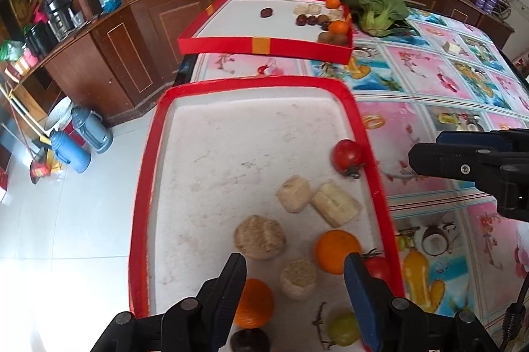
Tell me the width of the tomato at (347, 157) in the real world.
3.1 centimetres.

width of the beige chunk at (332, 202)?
3.4 centimetres.

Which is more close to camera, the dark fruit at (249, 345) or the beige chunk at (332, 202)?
The dark fruit.

